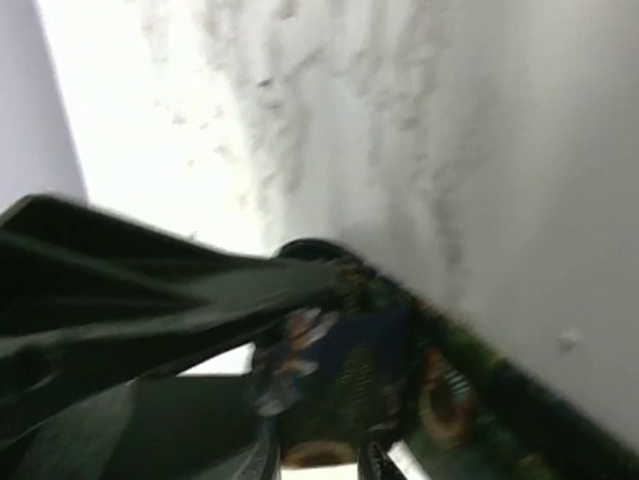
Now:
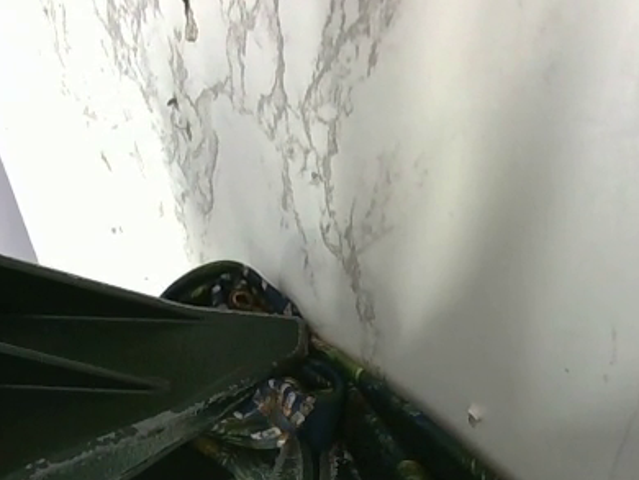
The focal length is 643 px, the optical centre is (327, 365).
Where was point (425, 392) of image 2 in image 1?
[513, 329]
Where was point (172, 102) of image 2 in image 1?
[263, 84]
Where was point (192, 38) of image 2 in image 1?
[290, 14]
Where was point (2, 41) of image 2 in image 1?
[100, 69]
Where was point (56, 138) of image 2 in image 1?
[143, 153]
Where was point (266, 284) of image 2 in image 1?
[348, 249]
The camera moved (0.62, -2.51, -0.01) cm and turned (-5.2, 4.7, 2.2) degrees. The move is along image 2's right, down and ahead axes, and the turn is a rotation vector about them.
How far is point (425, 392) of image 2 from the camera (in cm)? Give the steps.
In image 1: (513, 329)
Lens distortion: small
Without the rotation = (513, 329) rotated by (5.2, -4.7, -2.2) degrees = (456, 265)
Parallax in y = 265 − 392 = -127 px
Pixels from centre = 265 − 365 = -100 px
Depth = (focal length × move down − pixels from centre × move ahead) ÷ parallax = (643 × (-2.51) − (-100) × (-0.01)) ÷ (-127) = (-1613.93 − 1) ÷ (-127) = -1614.93 ÷ (-127) = 12.7 cm
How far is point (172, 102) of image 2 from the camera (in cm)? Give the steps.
In image 1: (263, 84)
Lens distortion: small
Without the rotation = (263, 84) rotated by (5.2, -4.7, -2.2) degrees = (192, 11)
Parallax in y = 11 − 102 = -91 px
Pixels from centre = 11 − 365 = -354 px
Depth = (focal length × move down − pixels from centre × move ahead) ÷ parallax = (643 × (-2.51) − (-354) × (-0.01)) ÷ (-91) = (-1613.93 − 3.54) ÷ (-91) = -1617.47 ÷ (-91) = 17.8 cm
